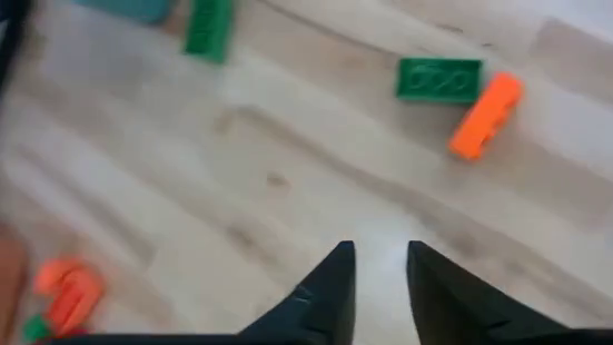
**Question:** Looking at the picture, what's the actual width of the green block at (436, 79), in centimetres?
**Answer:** around 3.3 centimetres

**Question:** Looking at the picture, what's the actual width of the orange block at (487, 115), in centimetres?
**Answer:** around 2.5 centimetres

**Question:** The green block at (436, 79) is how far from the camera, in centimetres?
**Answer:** around 28.0 centimetres

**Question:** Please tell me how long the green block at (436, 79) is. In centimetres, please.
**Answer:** around 6.1 centimetres

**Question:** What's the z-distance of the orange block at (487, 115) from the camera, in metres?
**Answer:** around 0.259 metres

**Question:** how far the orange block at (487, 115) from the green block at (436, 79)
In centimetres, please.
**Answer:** around 5.0 centimetres

